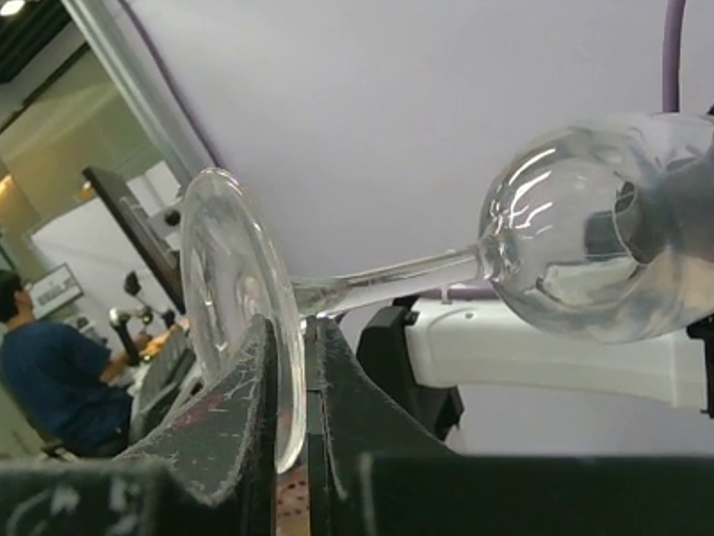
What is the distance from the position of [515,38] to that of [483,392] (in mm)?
446

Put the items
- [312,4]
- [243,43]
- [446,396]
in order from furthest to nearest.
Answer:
[243,43] → [312,4] → [446,396]

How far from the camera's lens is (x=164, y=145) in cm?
91.1

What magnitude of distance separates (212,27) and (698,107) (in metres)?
0.543

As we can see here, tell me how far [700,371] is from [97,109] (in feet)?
13.731

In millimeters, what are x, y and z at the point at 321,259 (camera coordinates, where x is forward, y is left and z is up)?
(911, 47, 12)

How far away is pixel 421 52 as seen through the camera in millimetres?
733

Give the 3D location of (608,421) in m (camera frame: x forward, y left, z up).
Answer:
(0.850, -0.297, -0.181)

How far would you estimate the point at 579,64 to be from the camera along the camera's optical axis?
0.671 metres

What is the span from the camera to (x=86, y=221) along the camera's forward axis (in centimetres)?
386.2

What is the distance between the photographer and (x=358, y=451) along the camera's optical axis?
3.11 inches

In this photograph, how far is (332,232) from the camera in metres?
0.885

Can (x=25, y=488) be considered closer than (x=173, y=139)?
Yes

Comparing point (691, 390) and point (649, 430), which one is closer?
point (691, 390)

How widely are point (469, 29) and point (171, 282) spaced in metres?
0.467

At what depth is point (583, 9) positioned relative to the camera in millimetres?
648

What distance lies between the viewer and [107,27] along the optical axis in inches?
34.59

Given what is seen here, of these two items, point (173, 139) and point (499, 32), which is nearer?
point (499, 32)

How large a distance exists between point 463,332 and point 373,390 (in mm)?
364

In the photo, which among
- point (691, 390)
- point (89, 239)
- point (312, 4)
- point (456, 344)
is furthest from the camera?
point (89, 239)

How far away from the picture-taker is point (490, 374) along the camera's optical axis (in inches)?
18.35

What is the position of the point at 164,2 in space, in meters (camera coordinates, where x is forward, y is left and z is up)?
(0.845, 0.241, 0.332)

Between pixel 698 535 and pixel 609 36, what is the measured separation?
2.271 feet
